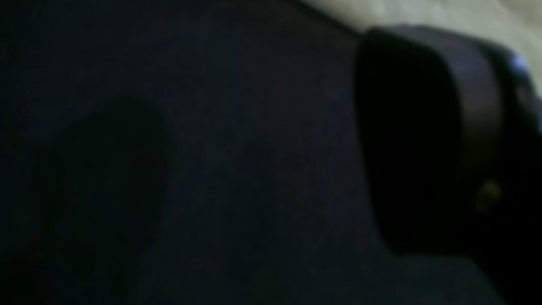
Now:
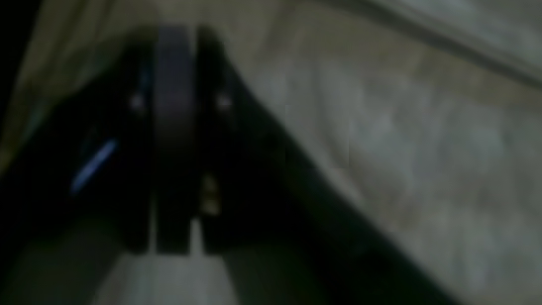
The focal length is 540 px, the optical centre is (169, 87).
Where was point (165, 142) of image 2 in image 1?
moved
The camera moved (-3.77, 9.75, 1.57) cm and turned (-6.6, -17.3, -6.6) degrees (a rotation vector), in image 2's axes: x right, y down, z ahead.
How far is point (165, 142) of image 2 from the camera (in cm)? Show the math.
Same point in image 1: it moved, so can't triangulate
Estimated depth ≈ 9.6 cm
